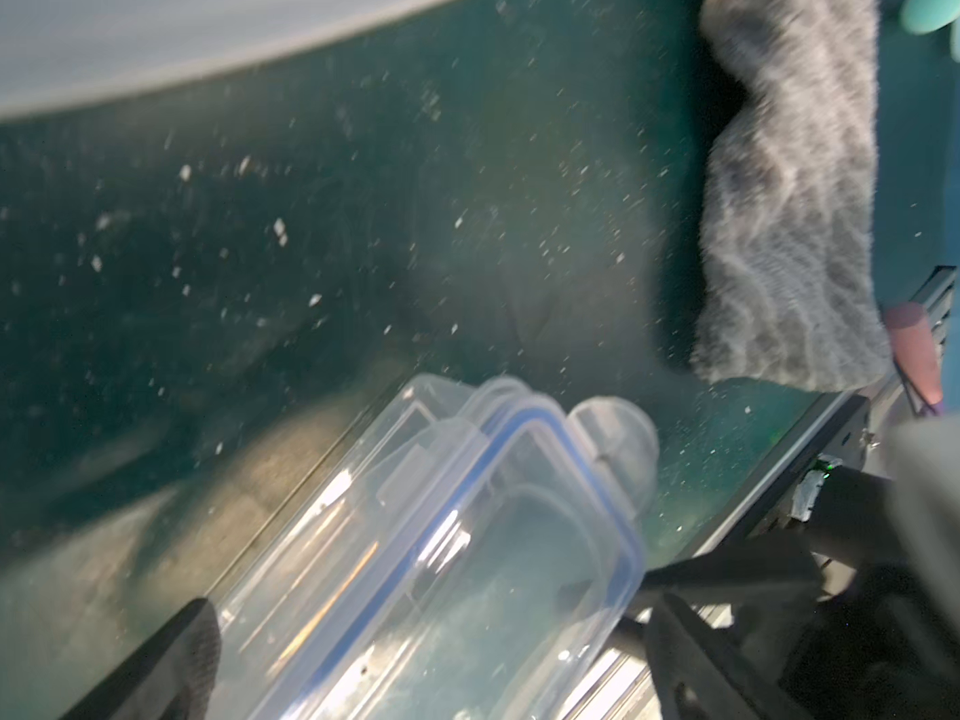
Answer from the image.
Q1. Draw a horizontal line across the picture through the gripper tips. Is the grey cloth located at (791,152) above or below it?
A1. above

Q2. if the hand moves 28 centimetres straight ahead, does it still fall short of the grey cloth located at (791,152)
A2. no

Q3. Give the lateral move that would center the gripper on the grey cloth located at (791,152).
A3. 14.7 centimetres right

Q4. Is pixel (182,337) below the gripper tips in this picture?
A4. no

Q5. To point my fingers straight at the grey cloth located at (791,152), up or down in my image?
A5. up

